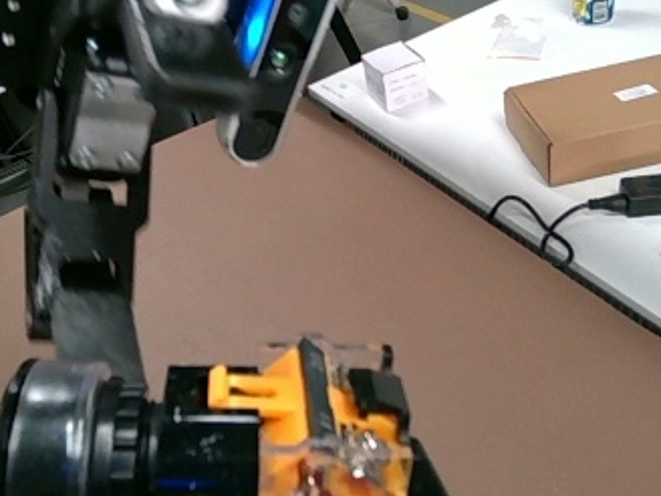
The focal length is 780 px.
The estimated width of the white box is 0.10 m.
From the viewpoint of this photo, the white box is 1.27 m away.
